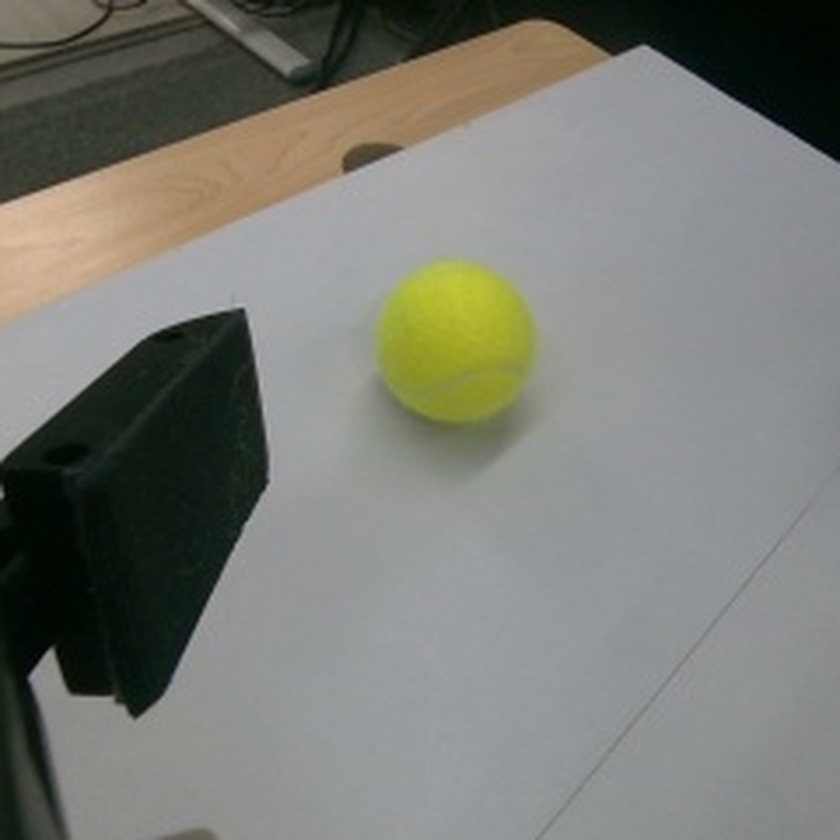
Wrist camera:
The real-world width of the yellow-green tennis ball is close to 6.1 cm.
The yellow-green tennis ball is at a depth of 28.8 cm.
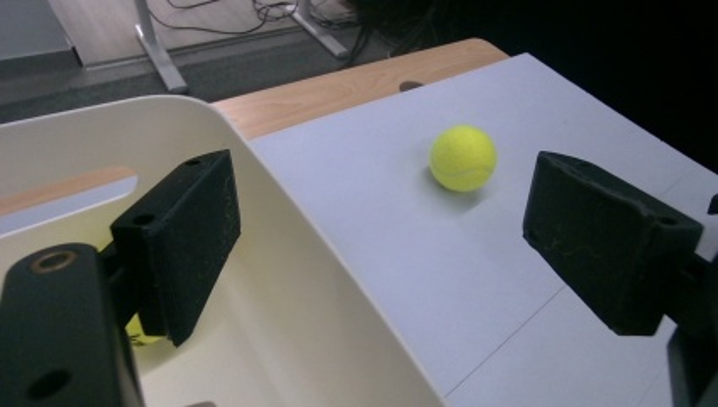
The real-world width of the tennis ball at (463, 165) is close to 6.3 cm.
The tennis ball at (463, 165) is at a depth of 34.9 cm.
